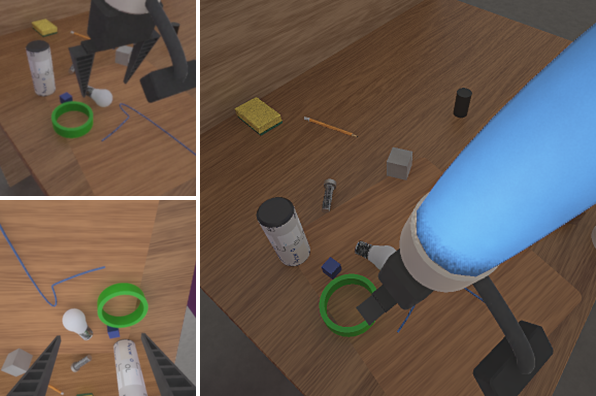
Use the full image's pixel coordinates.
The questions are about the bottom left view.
Question: camera-to-pencil at (55, 389) minus camera-to-can at (128, 369) in cm? Don't use digits.
Answer: twenty-three centimetres

Question: Does the cube at (113, 332) or the bolt at (79, 364) sit farther from the camera?
Answer: the bolt

Question: Of the block at (17, 362) and the bulb at (77, 323), which one is farther from the camera?
Answer: the block

Question: how far away is the bulb at (77, 323) from the bolt at (79, 364)
Measure in cm. Don't use digits.
Answer: eighteen centimetres

Question: Calculate the distance from the block at (17, 362) to the can at (128, 369). Measure in cm. Don't use digits.
Answer: twenty-six centimetres

